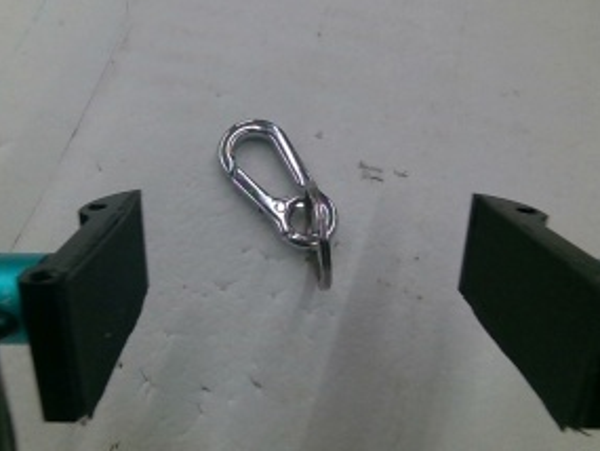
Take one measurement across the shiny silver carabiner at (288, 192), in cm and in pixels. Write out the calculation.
Real span ≈ 5.0 cm
Endpoints: (233, 126), (330, 243)
Apparent span = √((330 − 233)² + (243 − 126)²) = 152 px
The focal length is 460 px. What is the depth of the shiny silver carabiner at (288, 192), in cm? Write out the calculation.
Depth = focal length × real span / apparent span = 460 × 5.0 / 152 = 15.1 cm
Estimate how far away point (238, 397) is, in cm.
12.5
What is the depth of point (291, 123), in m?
0.156
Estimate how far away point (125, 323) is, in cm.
8.9
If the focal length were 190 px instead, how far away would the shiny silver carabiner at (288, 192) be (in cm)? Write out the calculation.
Depth = focal length × real span / apparent span = 190 × 5.0 / 152 = 6.2 cm
